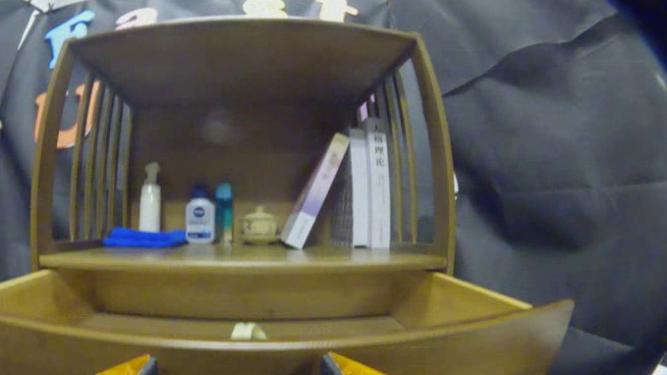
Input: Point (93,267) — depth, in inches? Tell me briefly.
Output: 10.7 in from the camera.
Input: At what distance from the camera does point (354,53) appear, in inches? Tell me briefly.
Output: Roughly 19.8 in.
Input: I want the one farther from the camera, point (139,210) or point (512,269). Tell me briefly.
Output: Point (512,269) sits farther back.
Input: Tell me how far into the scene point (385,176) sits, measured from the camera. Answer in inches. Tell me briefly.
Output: Roughly 22.5 in from the viewpoint.
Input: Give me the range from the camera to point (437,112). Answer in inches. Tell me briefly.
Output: It's about 16.5 in away.
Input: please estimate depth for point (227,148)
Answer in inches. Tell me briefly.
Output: Estimated at 27.0 in.
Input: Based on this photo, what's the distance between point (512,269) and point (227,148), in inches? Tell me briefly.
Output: It's about 34.6 in.
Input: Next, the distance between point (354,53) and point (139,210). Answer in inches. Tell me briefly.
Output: Around 21.7 in.
